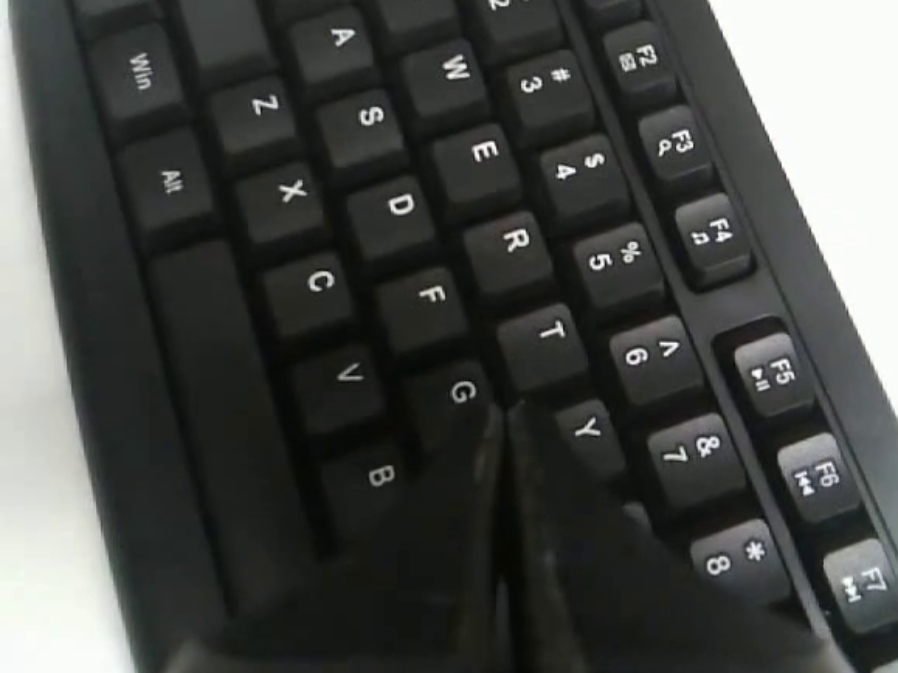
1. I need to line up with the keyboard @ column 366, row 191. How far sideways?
2.6 centimeters to the left.
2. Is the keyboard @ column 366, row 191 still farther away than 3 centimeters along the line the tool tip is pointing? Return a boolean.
True
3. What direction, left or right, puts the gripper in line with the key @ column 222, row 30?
Left.
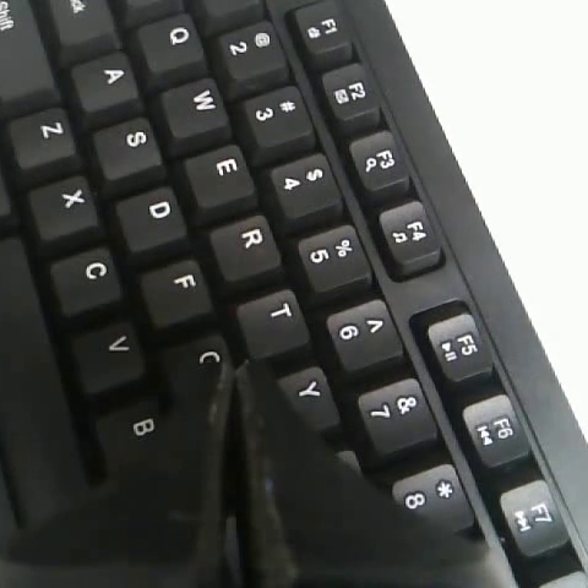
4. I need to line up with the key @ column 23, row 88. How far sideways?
5.1 centimeters to the left.
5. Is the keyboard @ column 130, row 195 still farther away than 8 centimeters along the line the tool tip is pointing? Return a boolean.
False
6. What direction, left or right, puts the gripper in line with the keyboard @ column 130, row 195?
Left.
